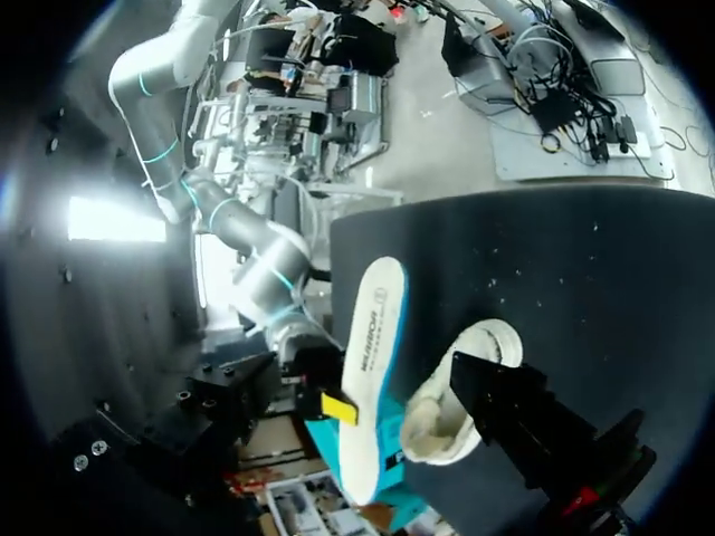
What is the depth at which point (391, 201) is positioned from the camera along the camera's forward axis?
5.126ft

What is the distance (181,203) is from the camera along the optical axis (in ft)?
1.438

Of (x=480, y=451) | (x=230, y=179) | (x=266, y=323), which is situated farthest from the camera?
(x=230, y=179)

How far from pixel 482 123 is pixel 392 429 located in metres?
1.279

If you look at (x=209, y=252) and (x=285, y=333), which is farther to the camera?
(x=209, y=252)

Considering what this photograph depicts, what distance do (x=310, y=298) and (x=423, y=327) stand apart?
114.4cm

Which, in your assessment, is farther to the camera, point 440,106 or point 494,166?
point 440,106

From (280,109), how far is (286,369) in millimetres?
2134

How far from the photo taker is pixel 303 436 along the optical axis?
301.7cm

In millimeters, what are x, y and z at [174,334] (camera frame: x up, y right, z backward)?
(-1254, -3987, -3661)

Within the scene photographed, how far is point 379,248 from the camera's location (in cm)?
47.7

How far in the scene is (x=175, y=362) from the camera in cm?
330.8

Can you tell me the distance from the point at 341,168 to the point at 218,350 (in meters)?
2.050

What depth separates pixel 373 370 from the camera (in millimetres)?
171

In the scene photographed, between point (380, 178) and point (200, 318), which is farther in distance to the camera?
point (200, 318)

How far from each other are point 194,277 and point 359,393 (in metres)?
5.694

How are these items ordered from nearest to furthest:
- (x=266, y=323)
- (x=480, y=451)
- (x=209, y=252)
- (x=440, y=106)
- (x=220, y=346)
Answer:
(x=480, y=451), (x=266, y=323), (x=440, y=106), (x=220, y=346), (x=209, y=252)

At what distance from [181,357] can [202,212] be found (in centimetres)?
489.5

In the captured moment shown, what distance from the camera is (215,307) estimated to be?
4.679 meters

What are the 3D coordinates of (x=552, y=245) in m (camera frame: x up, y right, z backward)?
(0.029, 0.185, -0.178)

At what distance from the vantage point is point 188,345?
3.950 metres

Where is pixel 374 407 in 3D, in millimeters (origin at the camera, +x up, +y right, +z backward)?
(-98, 8, -155)

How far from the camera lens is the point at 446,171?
116.3 cm
